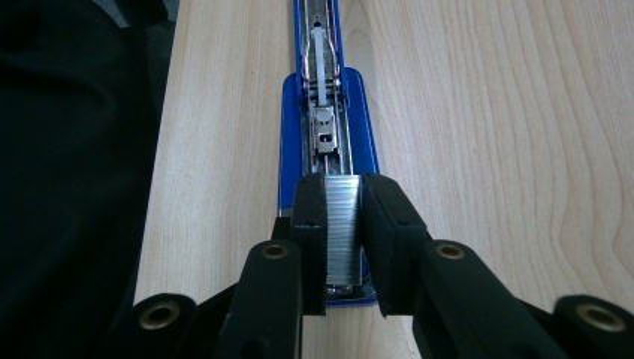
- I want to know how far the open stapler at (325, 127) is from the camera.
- About 16.1 centimeters from the camera.
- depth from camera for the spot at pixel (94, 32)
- Approximately 27.3 centimeters.
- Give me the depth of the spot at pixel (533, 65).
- I'd estimate 19.7 centimeters.
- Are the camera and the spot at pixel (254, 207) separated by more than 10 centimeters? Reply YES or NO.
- YES.
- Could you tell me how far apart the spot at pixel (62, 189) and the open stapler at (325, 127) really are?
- Approximately 17.3 centimeters.
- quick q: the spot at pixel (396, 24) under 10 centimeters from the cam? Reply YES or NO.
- NO.
